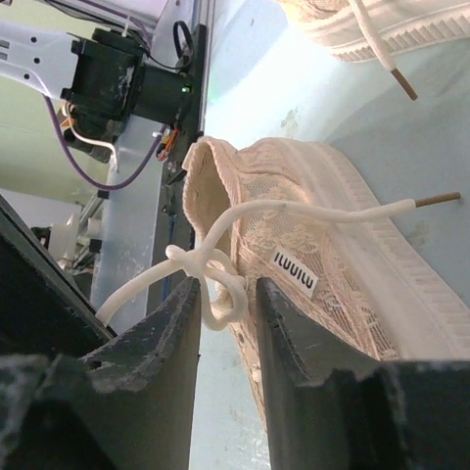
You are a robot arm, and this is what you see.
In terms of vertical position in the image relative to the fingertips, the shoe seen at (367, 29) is further up.
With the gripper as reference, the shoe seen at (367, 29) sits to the right.
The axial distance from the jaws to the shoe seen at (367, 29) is 0.102 m.
